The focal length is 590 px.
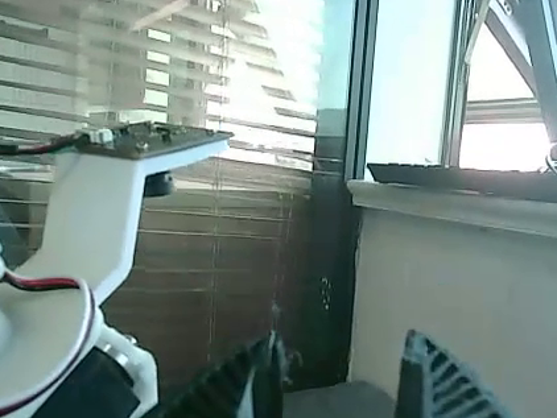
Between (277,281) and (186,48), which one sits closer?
(186,48)

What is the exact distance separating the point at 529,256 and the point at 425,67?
0.360 meters

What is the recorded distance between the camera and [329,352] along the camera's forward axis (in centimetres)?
77.3

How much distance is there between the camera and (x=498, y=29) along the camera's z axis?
0.980 meters

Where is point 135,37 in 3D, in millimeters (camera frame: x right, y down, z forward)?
(-148, -178, 646)

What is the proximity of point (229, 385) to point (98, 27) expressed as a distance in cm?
58.8

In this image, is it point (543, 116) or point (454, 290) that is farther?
point (543, 116)

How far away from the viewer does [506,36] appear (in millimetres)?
973

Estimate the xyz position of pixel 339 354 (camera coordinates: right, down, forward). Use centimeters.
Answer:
(8.1, 19.2, 77.6)

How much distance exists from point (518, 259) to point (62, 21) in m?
0.497

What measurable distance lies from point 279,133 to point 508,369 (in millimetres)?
378

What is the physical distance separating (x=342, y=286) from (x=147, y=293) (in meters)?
0.245

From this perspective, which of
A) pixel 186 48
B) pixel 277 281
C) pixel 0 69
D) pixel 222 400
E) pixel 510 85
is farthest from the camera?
pixel 510 85

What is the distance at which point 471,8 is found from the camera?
2.770ft

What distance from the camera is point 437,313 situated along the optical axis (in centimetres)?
64.2

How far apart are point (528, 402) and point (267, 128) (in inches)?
16.52

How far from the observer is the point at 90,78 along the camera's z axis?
630 millimetres

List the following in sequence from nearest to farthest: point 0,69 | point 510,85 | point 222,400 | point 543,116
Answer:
point 222,400 → point 0,69 → point 543,116 → point 510,85

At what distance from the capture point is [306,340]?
30.19 inches

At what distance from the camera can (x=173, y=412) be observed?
0.325 ft

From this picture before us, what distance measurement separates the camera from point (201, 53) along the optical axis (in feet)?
2.232

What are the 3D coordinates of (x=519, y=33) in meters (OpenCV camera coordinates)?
(0.387, -0.283, 0.945)

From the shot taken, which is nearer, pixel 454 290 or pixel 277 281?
pixel 454 290
